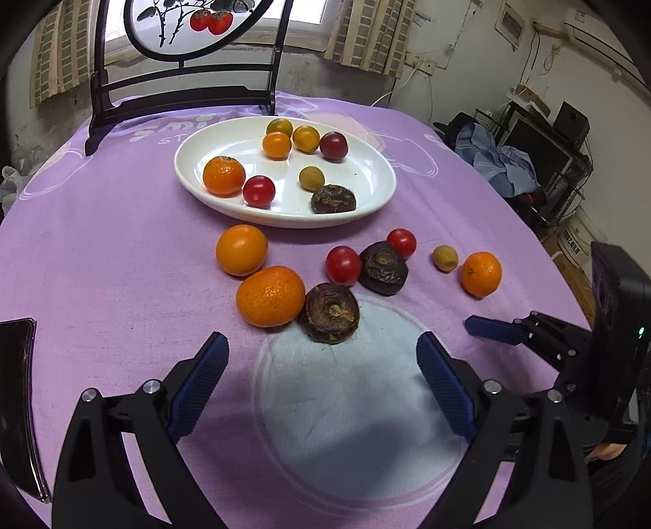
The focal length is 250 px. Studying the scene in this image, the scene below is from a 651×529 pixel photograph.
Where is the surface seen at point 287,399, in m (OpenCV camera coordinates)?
(-0.021, 0.080, 0.137)

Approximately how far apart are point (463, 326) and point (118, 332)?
11.12 inches

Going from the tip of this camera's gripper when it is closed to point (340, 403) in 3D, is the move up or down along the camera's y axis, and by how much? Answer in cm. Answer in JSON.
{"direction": "down", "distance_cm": 5.1}

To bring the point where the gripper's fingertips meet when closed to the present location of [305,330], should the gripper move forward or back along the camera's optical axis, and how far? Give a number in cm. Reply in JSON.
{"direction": "forward", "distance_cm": 3.5}

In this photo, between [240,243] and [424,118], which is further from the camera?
[424,118]

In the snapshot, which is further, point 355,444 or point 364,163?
point 364,163

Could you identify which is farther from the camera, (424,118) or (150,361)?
(424,118)

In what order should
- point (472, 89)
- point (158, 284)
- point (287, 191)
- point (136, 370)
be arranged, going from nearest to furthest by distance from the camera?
point (136, 370), point (158, 284), point (287, 191), point (472, 89)

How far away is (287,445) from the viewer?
11.8cm

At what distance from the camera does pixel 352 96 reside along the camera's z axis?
3.187 feet

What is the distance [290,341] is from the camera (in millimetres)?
162

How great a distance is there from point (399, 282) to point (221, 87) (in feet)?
1.450

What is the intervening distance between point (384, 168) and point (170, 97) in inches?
15.81

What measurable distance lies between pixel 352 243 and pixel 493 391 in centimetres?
18.5

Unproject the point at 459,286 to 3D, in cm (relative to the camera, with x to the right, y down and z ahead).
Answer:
(14.3, 1.9, 23.2)

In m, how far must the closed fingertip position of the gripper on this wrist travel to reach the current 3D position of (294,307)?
0.027

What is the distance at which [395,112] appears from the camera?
57.1 centimetres

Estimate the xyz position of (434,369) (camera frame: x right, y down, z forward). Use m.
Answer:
(0.047, 0.042, 0.091)

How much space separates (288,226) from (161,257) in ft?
0.362

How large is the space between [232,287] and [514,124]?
5.732ft

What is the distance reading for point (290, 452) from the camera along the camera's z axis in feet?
0.379

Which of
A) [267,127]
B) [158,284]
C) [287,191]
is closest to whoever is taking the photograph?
[158,284]

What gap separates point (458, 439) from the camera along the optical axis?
0.133 meters

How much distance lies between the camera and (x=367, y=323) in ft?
0.600

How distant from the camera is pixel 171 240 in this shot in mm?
189

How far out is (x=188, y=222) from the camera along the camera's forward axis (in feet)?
0.673

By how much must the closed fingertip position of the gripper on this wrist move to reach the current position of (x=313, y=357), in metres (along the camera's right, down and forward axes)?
(-0.006, 0.024, 0.028)
